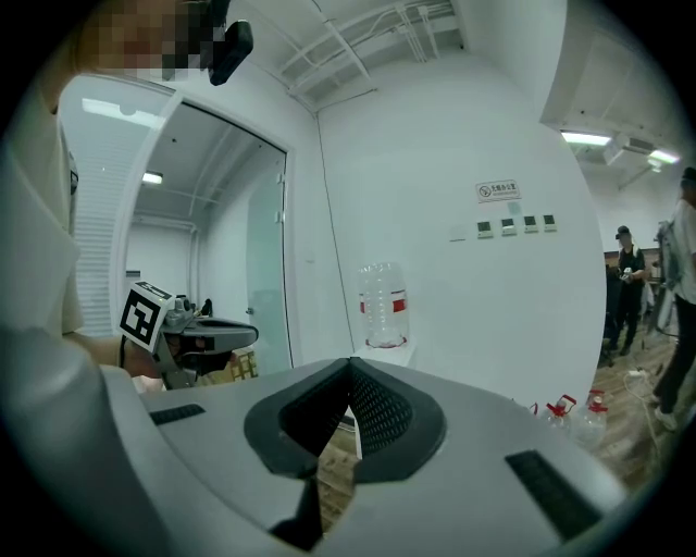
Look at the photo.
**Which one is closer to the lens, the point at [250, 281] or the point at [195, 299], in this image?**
the point at [250, 281]

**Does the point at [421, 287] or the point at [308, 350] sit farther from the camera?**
the point at [308, 350]

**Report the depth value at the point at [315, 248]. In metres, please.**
approx. 1.29m

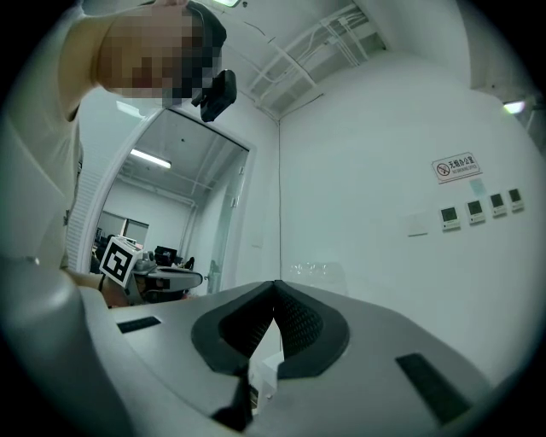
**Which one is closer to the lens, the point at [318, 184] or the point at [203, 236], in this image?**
the point at [318, 184]

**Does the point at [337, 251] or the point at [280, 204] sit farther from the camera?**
the point at [280, 204]

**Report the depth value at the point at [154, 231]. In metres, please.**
approx. 3.01m

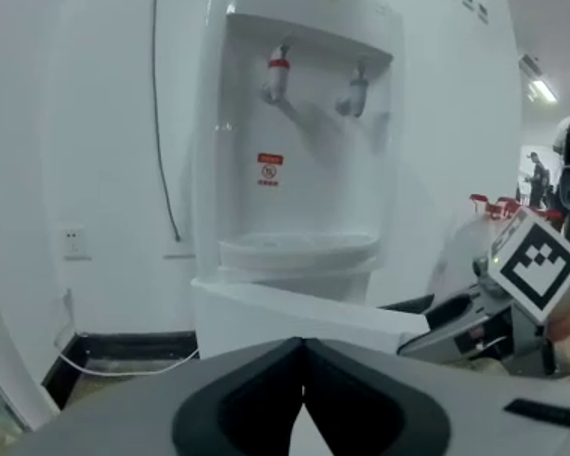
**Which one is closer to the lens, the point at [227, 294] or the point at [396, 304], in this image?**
the point at [227, 294]

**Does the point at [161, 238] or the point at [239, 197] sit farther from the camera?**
the point at [161, 238]

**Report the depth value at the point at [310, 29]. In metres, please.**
approx. 0.24m

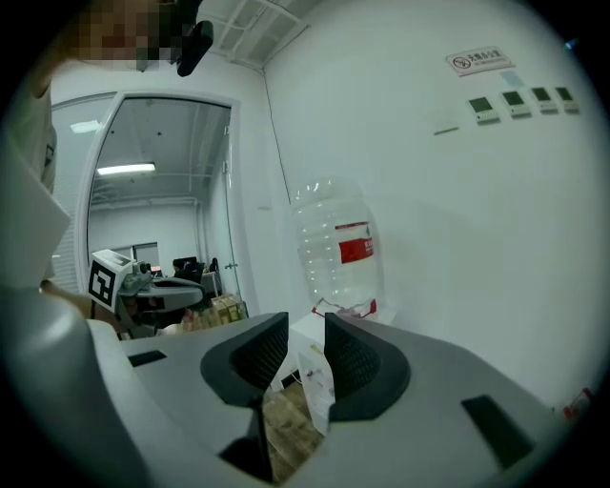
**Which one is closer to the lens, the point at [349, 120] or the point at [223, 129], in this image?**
the point at [349, 120]

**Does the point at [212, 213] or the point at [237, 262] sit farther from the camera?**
the point at [212, 213]

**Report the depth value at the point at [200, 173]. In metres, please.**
approx. 2.92m

